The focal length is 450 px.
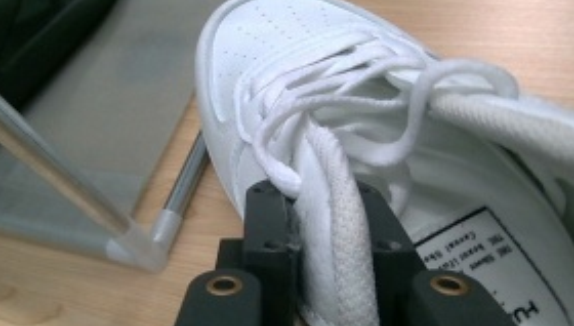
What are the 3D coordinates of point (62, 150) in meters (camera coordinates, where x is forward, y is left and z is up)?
(0.259, 0.132, 0.007)

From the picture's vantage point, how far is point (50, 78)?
0.996ft

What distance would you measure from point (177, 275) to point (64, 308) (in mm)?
58

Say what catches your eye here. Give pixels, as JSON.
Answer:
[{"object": "laces", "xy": [333, 91]}]

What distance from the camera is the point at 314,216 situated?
0.303 feet

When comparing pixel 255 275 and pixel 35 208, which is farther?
pixel 35 208

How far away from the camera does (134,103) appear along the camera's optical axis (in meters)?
0.268

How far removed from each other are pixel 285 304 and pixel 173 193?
5.87 inches

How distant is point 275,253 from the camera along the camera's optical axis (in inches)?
3.05

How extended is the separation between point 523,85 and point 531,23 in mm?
43

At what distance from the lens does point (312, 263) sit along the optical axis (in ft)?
0.288

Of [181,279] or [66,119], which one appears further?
[66,119]

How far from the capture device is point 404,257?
0.078m

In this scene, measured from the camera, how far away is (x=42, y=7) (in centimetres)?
31.6

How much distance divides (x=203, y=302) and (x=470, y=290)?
0.136 ft

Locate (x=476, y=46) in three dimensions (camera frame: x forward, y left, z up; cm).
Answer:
(23.7, -9.8, 6.0)

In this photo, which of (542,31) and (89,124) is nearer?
(542,31)

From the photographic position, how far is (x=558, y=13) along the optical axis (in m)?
0.236
